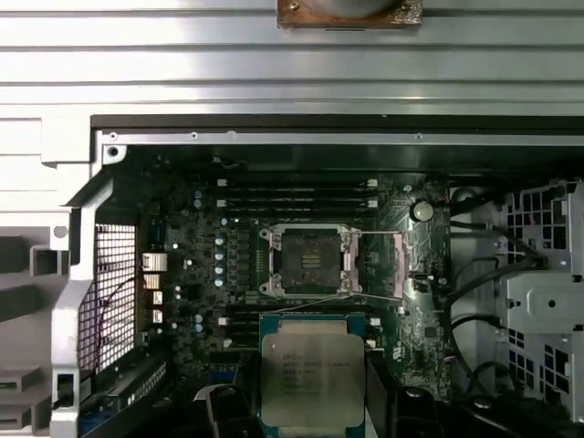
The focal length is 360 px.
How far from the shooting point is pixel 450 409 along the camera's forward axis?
110 millimetres

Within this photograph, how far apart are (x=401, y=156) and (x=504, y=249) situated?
180 millimetres

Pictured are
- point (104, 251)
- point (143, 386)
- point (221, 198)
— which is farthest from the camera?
point (221, 198)

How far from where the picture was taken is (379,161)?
321 millimetres

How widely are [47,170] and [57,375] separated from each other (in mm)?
261

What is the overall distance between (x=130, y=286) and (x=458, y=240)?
13.01 inches

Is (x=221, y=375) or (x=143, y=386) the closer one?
(x=143, y=386)

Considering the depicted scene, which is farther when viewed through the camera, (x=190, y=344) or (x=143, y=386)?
(x=190, y=344)

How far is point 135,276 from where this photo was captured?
0.329 meters

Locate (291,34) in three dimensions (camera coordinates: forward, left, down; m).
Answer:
(0.396, -0.001, -0.209)

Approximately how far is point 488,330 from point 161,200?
0.369 metres

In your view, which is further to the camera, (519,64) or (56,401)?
(519,64)

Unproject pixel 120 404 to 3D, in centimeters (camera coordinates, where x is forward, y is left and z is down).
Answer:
(25.8, 12.2, 13.0)

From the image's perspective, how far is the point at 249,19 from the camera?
396 millimetres

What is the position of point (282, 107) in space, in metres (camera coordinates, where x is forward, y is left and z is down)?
(0.393, 0.009, -0.127)

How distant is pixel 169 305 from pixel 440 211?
0.291m

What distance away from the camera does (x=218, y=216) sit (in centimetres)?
36.8

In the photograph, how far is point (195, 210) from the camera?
1.212 ft

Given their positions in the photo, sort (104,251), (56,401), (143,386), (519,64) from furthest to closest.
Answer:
1. (519,64)
2. (143,386)
3. (104,251)
4. (56,401)

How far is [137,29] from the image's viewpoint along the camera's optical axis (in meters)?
0.395

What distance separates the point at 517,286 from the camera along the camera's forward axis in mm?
286

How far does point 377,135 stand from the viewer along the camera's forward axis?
22.0 centimetres

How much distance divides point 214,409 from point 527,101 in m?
0.446
